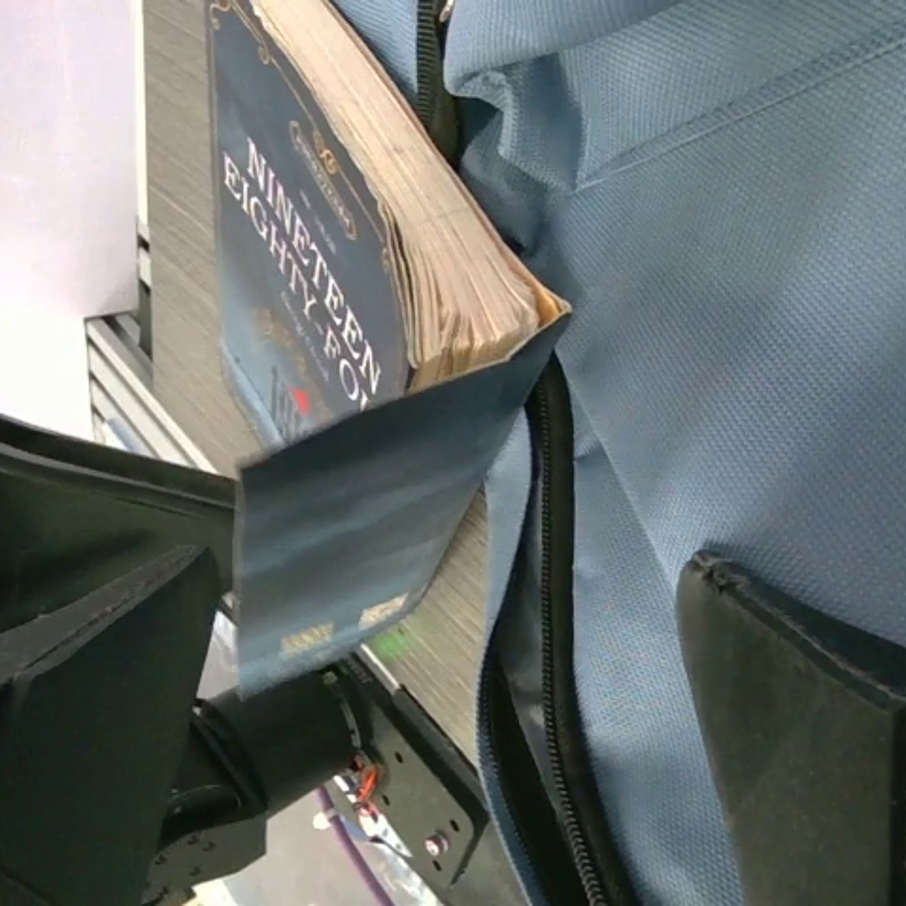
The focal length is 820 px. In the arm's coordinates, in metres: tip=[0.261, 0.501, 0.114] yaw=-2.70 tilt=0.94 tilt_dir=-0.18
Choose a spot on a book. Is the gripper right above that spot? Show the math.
Book: pixel (391, 319)
Spot straight below the gripper: (604, 492)
Offset right in the picture ≈ -0.049 m
Offset up in the picture ≈ 0.033 m
Picture right, in the arm's axes = (cos(yaw), sin(yaw)) = (cos(-2.70), sin(-2.70)) = (-0.904, -0.427)
Picture up, in the arm's axes = (-sin(yaw), cos(yaw)) = (0.427, -0.904)
Move = offset right · picture right + offset up · picture up = -0.049 · (-0.904, -0.427) + 0.033 · (0.427, -0.904) = (0.058, -0.009) m
New position = tip + move = (0.261, 0.501) + (0.058, -0.009) = (0.319, 0.492) m
Distance to move = √(0.058² + (-0.009)²) = 0.059 m
Lined up (within 0.02 m)? 0.059 ≥ 0.02, so no
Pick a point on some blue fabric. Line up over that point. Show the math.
Blue fabric: pixel (886, 216)
Spot straight below the gripper: (604, 492)
Offset right in the picture ≈ 0.049 m
Offset up in the picture ≈ 0.062 m
Picture right, in the arm's axes = (cos(yaw), sin(yaw)) = (cos(-2.70), sin(-2.70)) = (-0.904, -0.427)
Picture up, in the arm's axes = (-sin(yaw), cos(yaw)) = (0.427, -0.904)
Move = offset right · picture right + offset up · picture up = 0.049 · (-0.904, -0.427) + 0.062 · (0.427, -0.904) = (-0.018, -0.077) m
New position = tip + move = (0.261, 0.501) + (-0.018, -0.077) = (0.243, 0.424) m
Distance to move = √((-0.018)² + (-0.077)²) = 0.079 m
Lined up before the move (within 0.02 m)? 0.079 ≥ 0.02, so no
